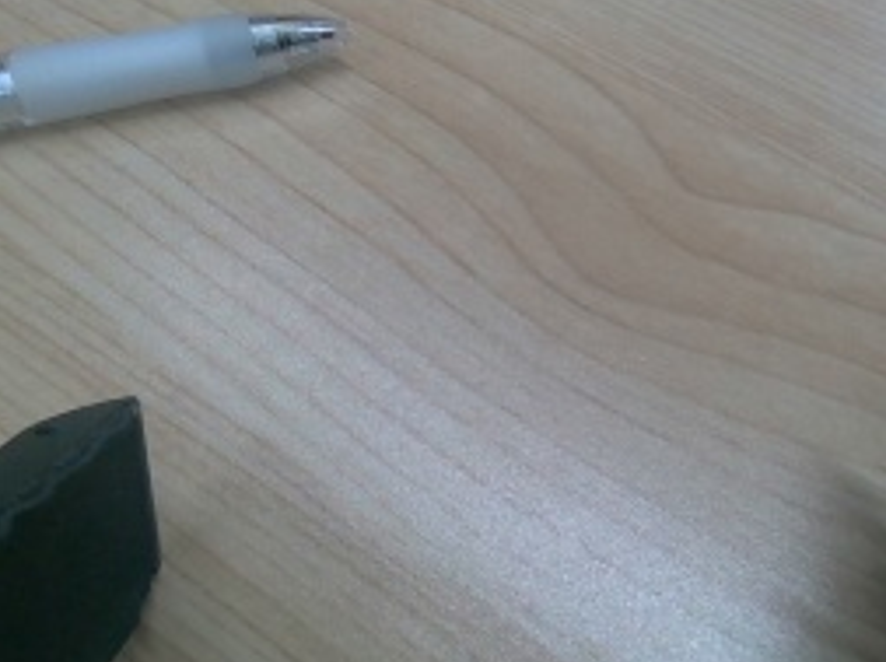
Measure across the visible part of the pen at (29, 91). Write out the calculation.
Real size ≈ 1.1 cm
Opposite edges: (23, 51), (35, 123)
Size in pixels = √((35 − 23)² + (123 − 51)²) = 73 px
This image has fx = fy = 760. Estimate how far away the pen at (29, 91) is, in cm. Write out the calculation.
Depth = focal length × real size / size in pixels = 760 × 1.1 / 73 = 11.5 cm
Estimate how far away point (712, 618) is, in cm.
9.3
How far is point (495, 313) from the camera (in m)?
0.113
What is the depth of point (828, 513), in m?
0.099
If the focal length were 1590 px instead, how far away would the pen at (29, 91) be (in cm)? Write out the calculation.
Depth = focal length × real size / size in pixels = 1590 × 1.1 / 73 = 24.0 cm
